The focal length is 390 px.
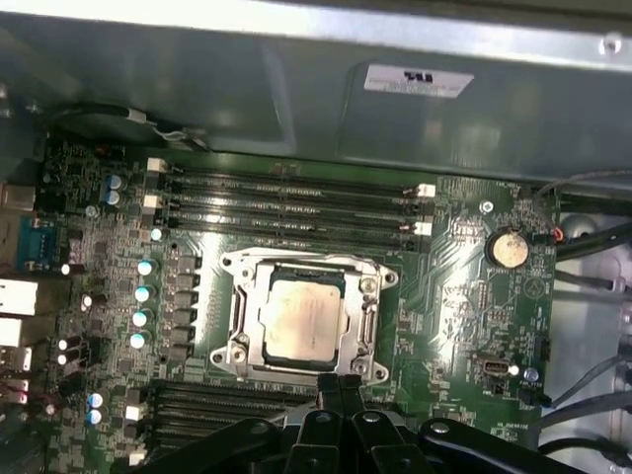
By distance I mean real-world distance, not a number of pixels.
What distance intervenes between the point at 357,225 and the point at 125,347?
5.97 inches

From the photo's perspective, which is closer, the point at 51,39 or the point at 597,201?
the point at 51,39

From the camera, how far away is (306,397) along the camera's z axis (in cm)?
22.3

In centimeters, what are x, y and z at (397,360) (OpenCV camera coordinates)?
(4.8, 6.9, 22.6)

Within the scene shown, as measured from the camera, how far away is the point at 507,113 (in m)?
0.14

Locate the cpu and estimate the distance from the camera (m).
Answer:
(304, 320), 0.218 m

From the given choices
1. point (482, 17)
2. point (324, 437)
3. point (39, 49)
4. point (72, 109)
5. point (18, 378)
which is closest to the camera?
point (482, 17)

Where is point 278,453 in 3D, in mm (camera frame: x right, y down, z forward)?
(-9, 57, 105)

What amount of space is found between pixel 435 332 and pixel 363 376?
0.161 feet

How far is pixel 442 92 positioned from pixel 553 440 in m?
0.22

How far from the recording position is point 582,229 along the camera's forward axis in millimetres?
241

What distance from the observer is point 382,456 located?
90 millimetres

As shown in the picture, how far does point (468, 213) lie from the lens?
8.95 inches

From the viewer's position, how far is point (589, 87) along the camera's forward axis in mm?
109

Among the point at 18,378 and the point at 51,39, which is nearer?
the point at 51,39

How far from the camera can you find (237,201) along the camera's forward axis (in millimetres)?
226

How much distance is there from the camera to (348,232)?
0.23m

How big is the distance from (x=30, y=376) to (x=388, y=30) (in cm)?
24.7
